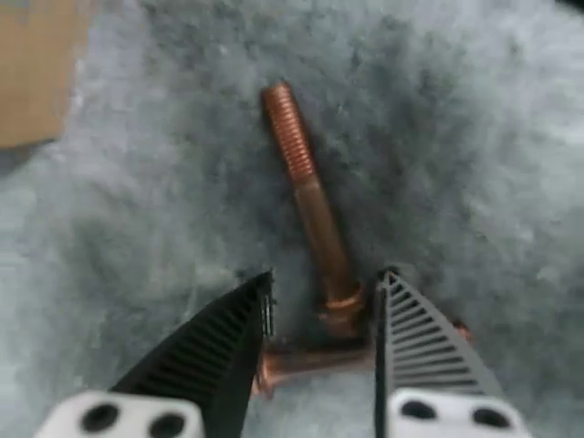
**Question:** Quick one: depth of the copper bolt @ (306, 192) (centimetres)? Digits only.
**Answer:** 13.8

**Question:** Is the point at (409, 151) at a shallower depth than the point at (75, 375)? (yes/no)
**Answer:** Yes

**Question:** How far is the point at (104, 86) from me, looking through this camera (centimetres)? Digits only.
**Answer:** 15.0

**Question:** How far is the point at (130, 26) from me, looking through this camera (centimetres)? Digits only.
**Answer:** 14.4

**Question:** How far from the camera would you say the point at (133, 325) is (centimetres)? Digits only.
**Answer:** 17.0

